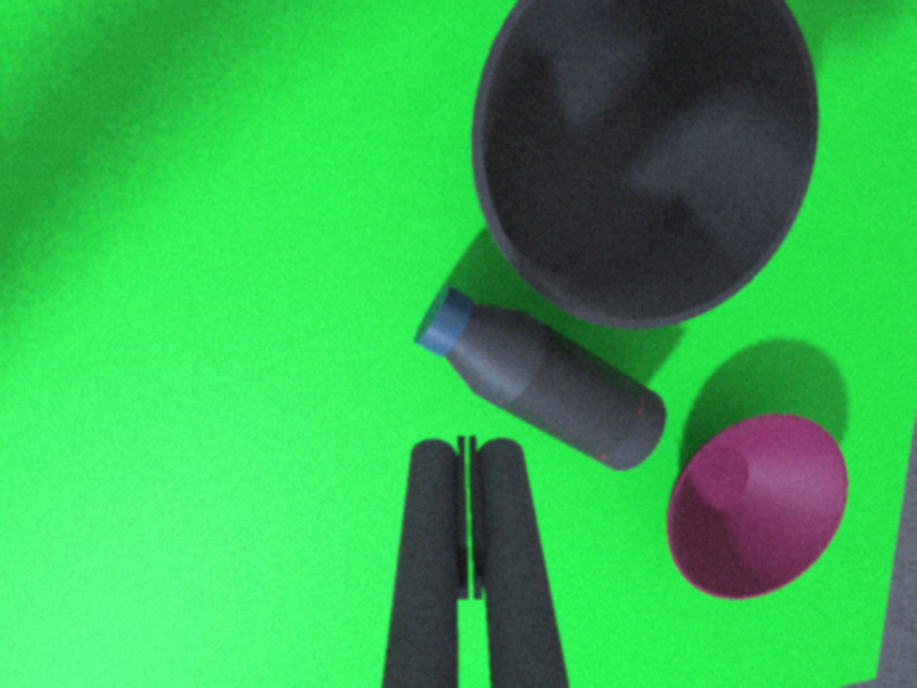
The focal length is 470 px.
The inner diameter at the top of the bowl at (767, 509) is 101 millimetres.
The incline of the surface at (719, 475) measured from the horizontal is 0 deg.
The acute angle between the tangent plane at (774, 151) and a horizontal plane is 78 deg.
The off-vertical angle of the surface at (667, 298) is 12 deg.
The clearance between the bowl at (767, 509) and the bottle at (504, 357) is 29 millimetres.
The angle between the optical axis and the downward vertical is 15 deg.
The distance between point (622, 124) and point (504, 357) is 127 millimetres.
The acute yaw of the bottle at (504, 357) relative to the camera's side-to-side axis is 31 deg.
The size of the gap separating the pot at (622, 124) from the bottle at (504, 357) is 13 millimetres.
